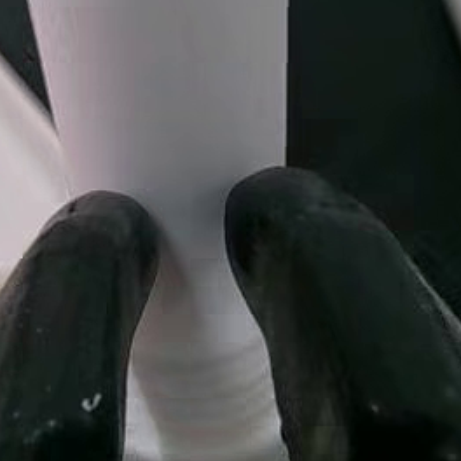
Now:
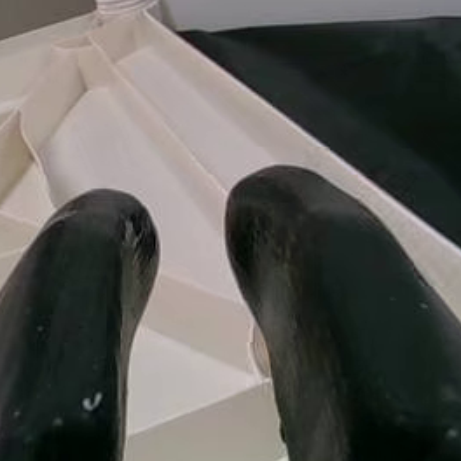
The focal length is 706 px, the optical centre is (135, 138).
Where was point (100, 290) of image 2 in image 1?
on the gripper
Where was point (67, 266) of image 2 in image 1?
on the gripper
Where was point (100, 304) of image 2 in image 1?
on the gripper
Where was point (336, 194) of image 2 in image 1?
on the gripper
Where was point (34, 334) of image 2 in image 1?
on the gripper
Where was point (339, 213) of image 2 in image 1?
on the gripper
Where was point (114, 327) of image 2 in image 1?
on the gripper
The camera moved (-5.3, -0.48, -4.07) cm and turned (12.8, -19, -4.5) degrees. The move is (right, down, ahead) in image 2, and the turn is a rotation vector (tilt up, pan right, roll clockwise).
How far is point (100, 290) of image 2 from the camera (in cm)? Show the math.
Same point in image 1: it moves with the camera, so can't triangulate
Estimated depth ~ 7.0 cm
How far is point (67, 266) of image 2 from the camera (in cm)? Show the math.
Same point in image 1: it moves with the camera, so can't triangulate
Estimated depth ~ 7.2 cm
